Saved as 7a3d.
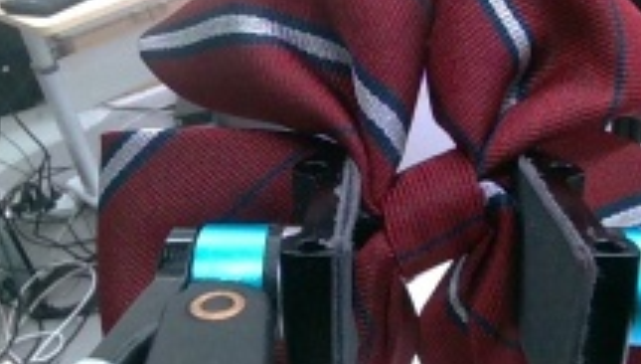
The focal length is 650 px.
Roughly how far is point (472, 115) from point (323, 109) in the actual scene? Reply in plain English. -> Around 0.9 inches.
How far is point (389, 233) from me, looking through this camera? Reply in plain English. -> The depth is 3.8 inches.
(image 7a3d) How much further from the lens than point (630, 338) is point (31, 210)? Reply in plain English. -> I'd say 70.4 inches.
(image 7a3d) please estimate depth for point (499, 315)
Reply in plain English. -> 3.8 inches.
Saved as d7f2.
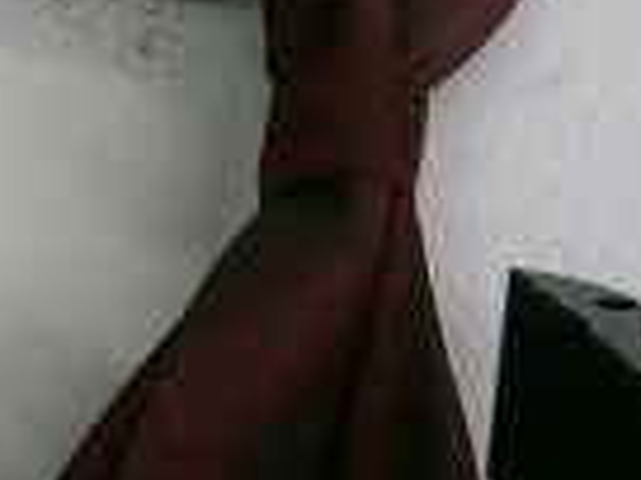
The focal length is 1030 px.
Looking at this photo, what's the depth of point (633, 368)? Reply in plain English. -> It's roughly 3.1 inches from the lens.
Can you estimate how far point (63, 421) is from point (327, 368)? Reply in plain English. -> Just about 1.8 inches.
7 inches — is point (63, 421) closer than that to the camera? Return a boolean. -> True
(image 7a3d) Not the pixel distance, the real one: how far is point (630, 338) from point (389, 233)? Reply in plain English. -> Approximately 1.4 inches.
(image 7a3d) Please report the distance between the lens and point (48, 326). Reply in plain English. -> Maybe 56.6 inches.
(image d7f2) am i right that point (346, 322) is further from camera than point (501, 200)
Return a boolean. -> False
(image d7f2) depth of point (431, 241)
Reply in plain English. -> It's about 5.5 inches away.
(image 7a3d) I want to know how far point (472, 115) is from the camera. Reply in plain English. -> Somewhere near 3.8 inches.
